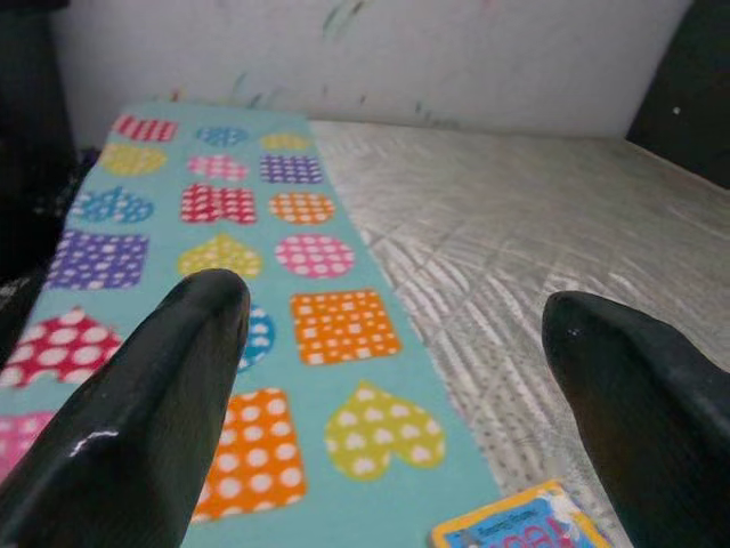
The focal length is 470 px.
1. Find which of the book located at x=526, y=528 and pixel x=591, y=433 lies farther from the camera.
the book located at x=526, y=528
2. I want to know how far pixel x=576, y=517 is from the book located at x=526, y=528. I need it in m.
about 0.053 m
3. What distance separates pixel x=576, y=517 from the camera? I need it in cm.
about 40.5 cm
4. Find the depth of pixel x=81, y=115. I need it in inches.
about 39.9 in
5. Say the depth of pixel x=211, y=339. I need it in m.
about 0.078 m
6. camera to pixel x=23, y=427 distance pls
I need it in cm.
about 38.3 cm
